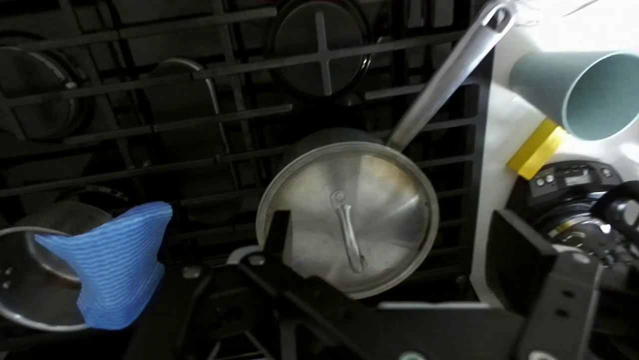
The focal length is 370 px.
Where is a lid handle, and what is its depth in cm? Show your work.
Pixel: (342, 209)
Opposite edges: (337, 191), (361, 272)
Span in the image = sqrt((361 - 337)**2 + (272 - 191)**2) = 84 px
Physical span ~ 8.8 cm
Depth = focal length * physical span / span in the image = 370 * 8.8 / 84 = 38.8 cm
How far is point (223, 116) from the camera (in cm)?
43.2
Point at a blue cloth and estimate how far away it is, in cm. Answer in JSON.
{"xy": [110, 254], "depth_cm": 39.9}
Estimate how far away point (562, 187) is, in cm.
51.7
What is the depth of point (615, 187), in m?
0.462
